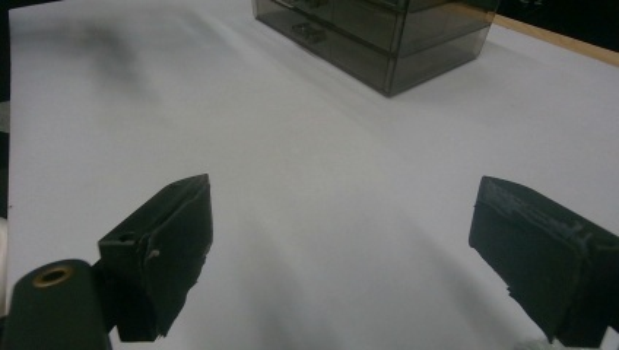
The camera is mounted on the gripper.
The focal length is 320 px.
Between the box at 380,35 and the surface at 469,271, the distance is 183 millimetres.
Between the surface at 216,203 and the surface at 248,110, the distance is 98 millimetres.
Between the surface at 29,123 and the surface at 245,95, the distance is 171 millimetres.
